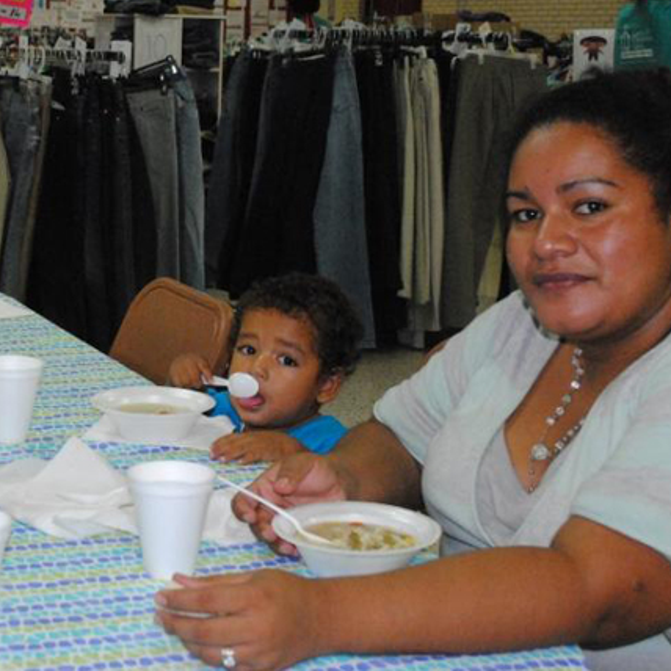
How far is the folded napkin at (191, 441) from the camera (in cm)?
194.7
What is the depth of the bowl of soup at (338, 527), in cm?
139.6
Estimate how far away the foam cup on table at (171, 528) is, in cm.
133.9
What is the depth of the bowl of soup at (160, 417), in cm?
196.3
